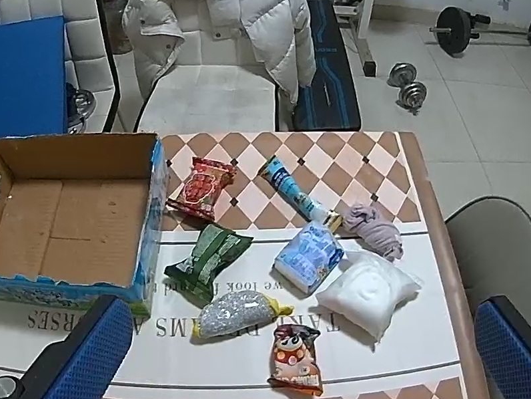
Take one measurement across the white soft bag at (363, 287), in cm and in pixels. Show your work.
Actual size ≈ 9.0 cm
Edges: (341, 272), (394, 310)
Size in the image = sqrt((394 - 341)^2 + (310 - 272)^2) = 65 px
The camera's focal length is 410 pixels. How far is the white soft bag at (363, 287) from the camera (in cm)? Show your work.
Depth = focal length * actual size / size in the image = 410 * 9.0 / 65 = 56.8 cm
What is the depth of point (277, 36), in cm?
122.0
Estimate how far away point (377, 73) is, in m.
2.075
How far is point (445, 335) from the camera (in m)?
0.552
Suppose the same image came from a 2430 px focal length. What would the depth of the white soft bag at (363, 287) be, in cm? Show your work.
Depth = focal length * actual size / size in the image = 2430 * 9.0 / 65 = 336.5 cm
